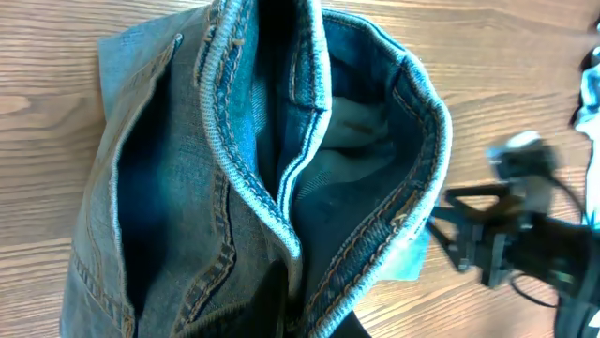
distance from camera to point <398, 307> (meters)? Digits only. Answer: 0.432
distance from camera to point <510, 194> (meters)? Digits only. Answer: 0.286
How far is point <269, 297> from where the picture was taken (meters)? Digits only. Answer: 0.069
